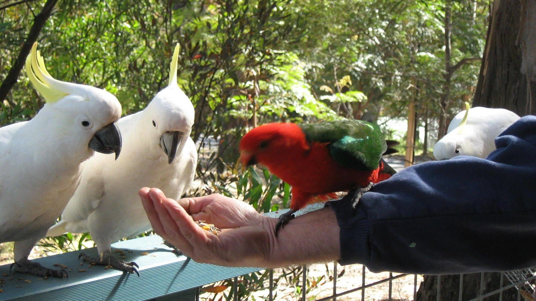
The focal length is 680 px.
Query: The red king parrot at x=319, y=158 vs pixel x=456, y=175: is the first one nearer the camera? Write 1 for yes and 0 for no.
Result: 0
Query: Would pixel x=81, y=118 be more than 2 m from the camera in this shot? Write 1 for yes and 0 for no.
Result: 0
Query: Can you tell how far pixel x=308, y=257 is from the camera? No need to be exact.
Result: The camera is 72 cm from pixel x=308, y=257.
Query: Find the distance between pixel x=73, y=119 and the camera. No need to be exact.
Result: The camera is 87 cm from pixel x=73, y=119.
